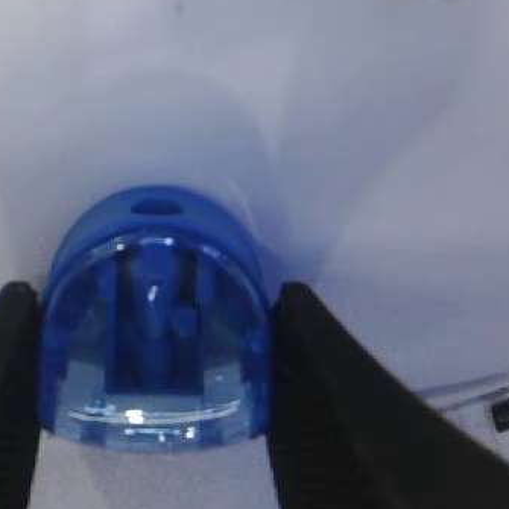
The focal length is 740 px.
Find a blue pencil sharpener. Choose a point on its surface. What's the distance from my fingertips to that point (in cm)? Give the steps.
Where the fingertips would meet: at (150, 304), depth ≈ 12.1 cm
Blue pencil sharpener: at (157, 309), depth ≈ 11.0 cm
Ahead = object depth - fingertip depth = 11.0 - 12.1 = -1.1 cm
Right of the fingertips ≈ 0.1 cm
Down from the fingertips ≈ -0.2 cm
Straight-line distance = √(ahead² + right² + down²) = √((-1.1)² + 0.1² + (-0.2)²) = 1.1 cm
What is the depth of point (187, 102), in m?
0.12
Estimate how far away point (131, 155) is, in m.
0.12
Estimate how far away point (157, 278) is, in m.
0.11
